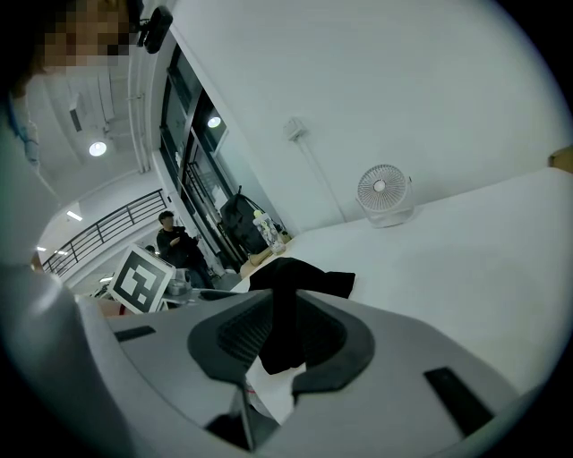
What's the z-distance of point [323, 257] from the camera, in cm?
It's about 42.5 centimetres away.
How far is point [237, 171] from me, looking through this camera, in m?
About 1.496 metres.
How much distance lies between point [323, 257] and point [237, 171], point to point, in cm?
That's roughly 147.0 centimetres.
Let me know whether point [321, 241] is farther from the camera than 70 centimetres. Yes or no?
no
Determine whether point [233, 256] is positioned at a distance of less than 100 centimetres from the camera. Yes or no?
no
